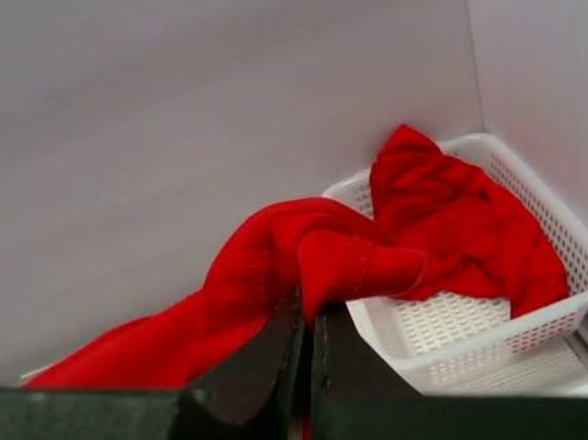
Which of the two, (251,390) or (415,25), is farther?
(415,25)

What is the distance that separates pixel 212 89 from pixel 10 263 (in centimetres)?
37.8

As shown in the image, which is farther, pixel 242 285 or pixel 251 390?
pixel 242 285

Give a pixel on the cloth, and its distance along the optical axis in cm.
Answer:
[298,260], 13.4 cm

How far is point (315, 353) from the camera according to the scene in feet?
0.309

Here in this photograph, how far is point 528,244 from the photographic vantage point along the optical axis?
2.028ft

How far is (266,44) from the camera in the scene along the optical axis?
65.7 cm

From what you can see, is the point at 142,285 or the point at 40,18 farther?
the point at 142,285

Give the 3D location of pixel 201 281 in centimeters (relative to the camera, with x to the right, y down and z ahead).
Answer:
(-14.2, 9.6, 83.9)

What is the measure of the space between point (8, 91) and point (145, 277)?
30.9 cm

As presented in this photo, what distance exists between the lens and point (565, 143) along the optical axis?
543 millimetres

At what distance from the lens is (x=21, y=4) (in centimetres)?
59.7

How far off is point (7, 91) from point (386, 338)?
1.754 feet

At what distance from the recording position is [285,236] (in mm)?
144

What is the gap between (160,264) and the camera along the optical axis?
810 mm

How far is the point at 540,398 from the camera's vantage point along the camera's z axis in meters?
0.032

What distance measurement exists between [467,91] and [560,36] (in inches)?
9.92

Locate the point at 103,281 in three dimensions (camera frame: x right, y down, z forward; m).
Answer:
(-0.280, 0.091, 0.809)
